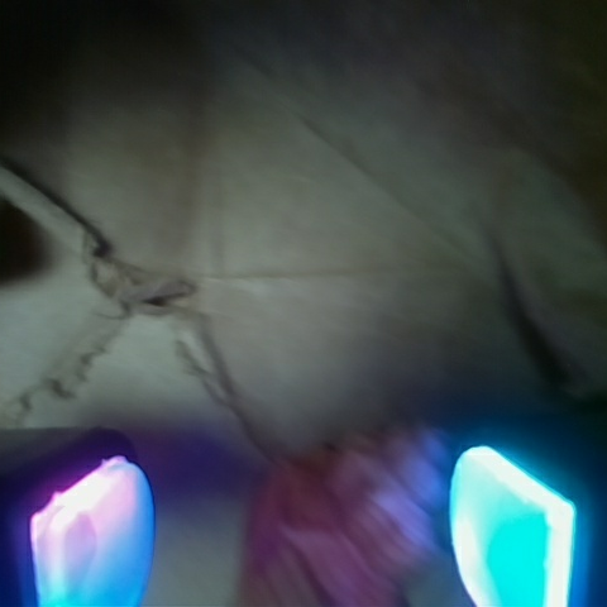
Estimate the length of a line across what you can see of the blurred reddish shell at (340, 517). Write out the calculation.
Real size ≈ 3.8 cm
Opposite edges: (249, 517), (435, 517)
Size in the image = 435 - 249 = 186 px
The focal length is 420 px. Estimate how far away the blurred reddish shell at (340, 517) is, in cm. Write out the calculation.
Distance from the camera = focal length × real size / size in the image = 420 × 3.8 / 186 = 8.6 cm
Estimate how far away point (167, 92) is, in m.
0.088
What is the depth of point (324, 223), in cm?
8.9
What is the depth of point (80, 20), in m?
0.085
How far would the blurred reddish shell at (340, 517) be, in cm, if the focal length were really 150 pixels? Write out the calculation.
Distance from the camera = focal length × real size / size in the image = 150 × 3.8 / 186 = 3.1 cm
